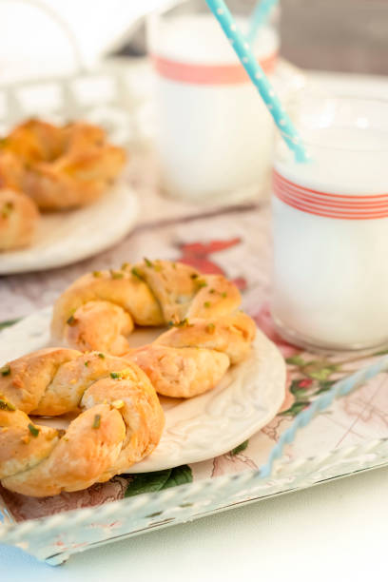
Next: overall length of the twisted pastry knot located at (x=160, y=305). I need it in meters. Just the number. 0.100
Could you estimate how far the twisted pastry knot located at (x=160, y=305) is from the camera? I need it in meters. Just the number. 0.601
